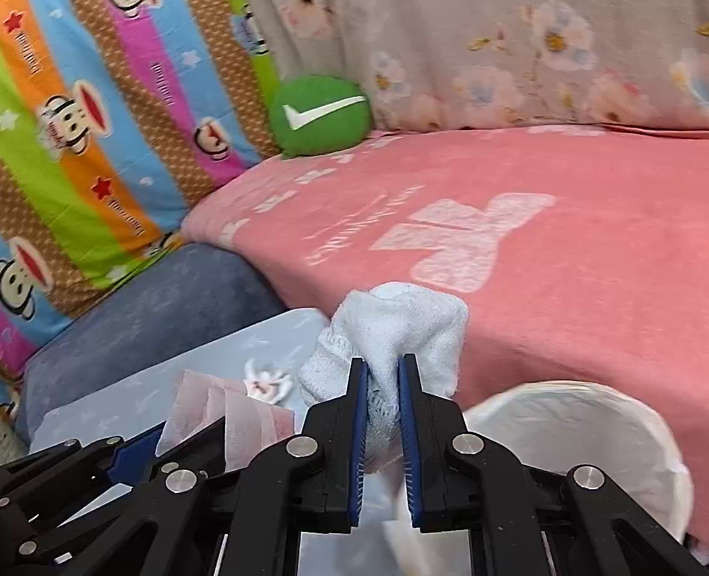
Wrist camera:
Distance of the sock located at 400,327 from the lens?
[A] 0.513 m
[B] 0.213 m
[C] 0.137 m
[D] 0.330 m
[C] 0.137 m
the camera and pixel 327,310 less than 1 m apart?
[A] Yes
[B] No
[A] Yes
